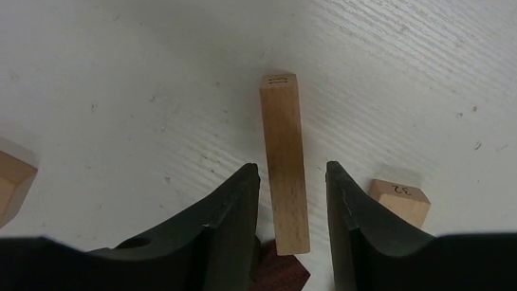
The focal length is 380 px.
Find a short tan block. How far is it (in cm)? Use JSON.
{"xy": [400, 199], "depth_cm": 16.9}
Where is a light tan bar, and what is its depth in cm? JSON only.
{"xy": [286, 162], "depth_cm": 14.5}
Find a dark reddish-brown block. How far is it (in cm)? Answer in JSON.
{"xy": [278, 283], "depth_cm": 18.2}
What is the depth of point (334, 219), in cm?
10.3
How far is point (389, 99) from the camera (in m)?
0.167
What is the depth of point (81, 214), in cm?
17.7
